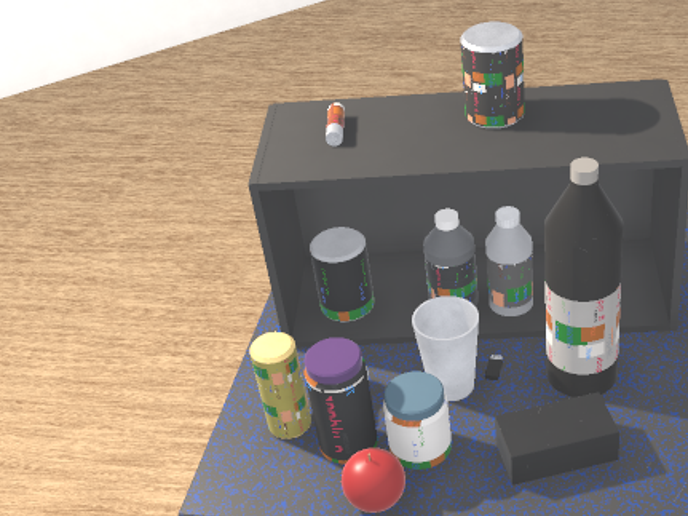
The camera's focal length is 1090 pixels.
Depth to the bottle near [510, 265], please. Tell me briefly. Looks like 1.38 m.
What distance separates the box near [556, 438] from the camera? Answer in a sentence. It's roughly 1.20 m from the lens.
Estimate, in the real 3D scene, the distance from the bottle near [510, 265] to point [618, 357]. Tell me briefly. Roughly 0.18 m.
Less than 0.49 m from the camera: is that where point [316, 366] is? No
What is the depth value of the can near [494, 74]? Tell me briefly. 1.28 m or so.
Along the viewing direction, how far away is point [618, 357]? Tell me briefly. About 1.36 m.
